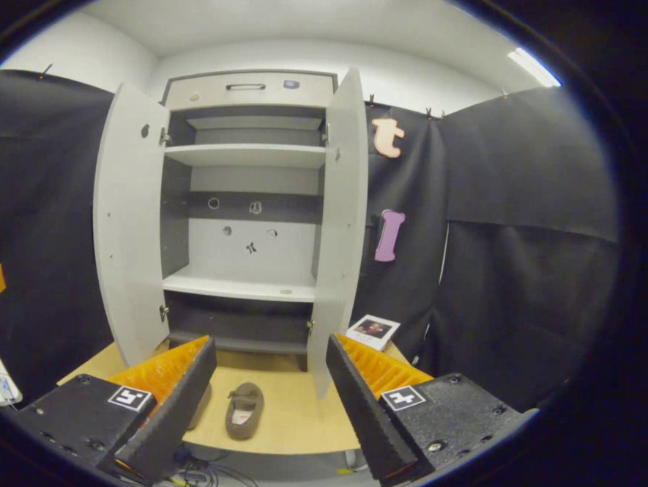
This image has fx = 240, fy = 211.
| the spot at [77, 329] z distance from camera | 482 millimeters |
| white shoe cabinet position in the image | [237, 286] |
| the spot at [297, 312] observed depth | 904 millimeters |
